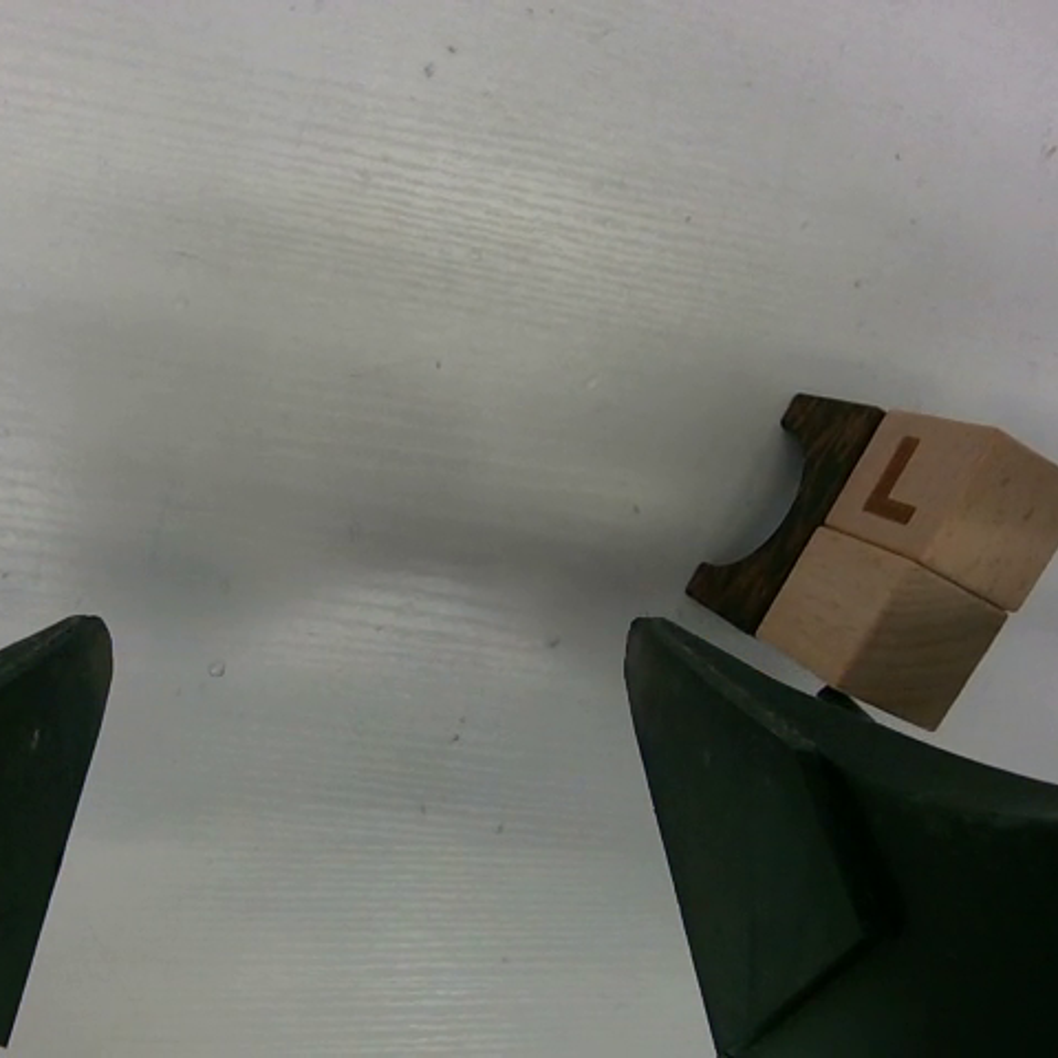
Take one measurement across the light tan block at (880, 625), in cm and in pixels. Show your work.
Real size ≈ 2.9 cm
Edges: (846, 690), (915, 562)
Apparent size = √((915 - 846)² + (690 - 562)²) = 145 px
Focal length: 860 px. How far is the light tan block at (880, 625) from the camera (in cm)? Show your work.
Depth = focal length × real size / apparent size = 860 × 2.9 / 145 = 17.2 cm
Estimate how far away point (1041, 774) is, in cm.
28.1
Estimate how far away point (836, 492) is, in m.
0.194
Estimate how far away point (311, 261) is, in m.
0.187
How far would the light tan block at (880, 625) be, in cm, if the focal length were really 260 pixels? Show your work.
Depth = focal length × real size / apparent size = 260 × 2.9 / 145 = 5.2 cm
